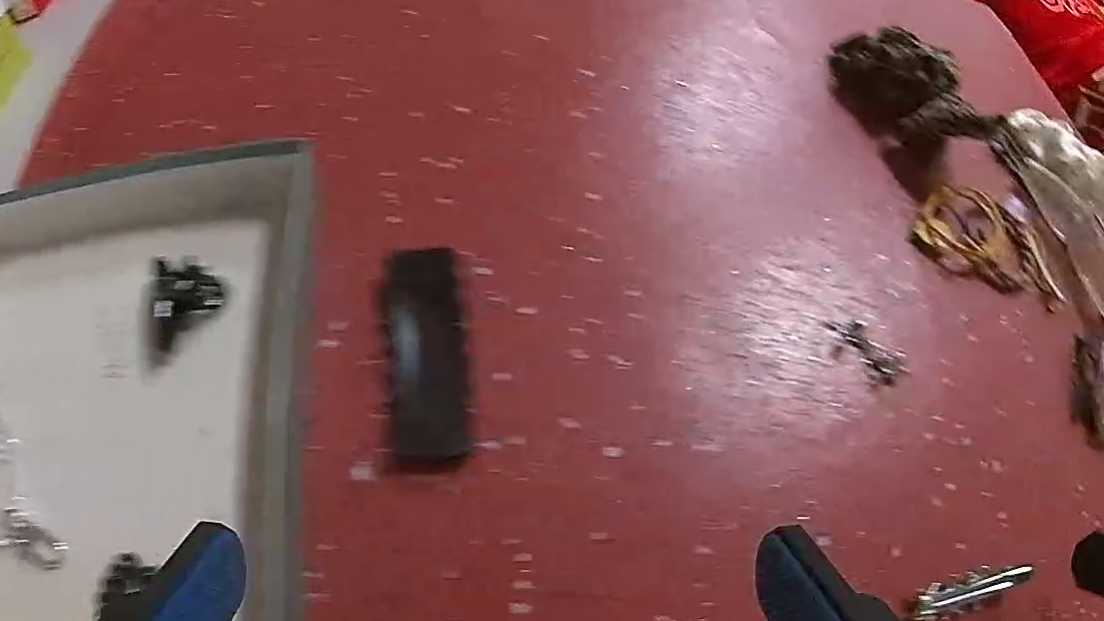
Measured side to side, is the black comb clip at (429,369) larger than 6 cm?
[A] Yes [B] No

B

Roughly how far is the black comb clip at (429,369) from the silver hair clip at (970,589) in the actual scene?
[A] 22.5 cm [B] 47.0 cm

A

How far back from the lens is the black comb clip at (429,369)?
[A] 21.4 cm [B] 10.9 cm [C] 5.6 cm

A

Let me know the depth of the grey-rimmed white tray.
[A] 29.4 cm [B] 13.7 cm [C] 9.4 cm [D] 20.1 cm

D

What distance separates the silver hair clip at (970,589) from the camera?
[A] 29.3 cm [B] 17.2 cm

B

